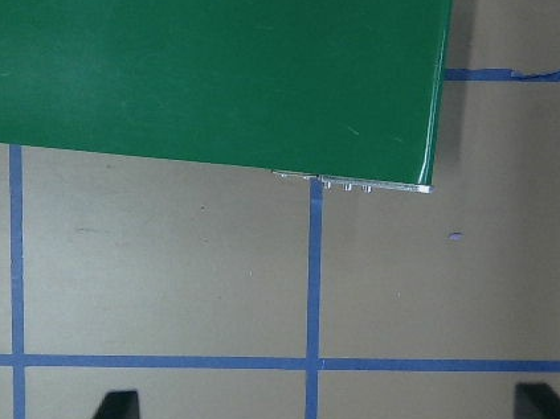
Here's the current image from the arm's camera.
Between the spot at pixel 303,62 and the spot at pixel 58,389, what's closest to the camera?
The spot at pixel 303,62.
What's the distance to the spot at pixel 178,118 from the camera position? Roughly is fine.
About 42 cm.
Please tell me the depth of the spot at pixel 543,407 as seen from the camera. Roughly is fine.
About 13 cm.
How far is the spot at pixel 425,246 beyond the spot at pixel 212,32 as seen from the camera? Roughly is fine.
About 9 cm.
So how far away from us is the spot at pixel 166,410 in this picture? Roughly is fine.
About 53 cm.
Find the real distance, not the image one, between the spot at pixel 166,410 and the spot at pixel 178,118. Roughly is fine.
About 26 cm.
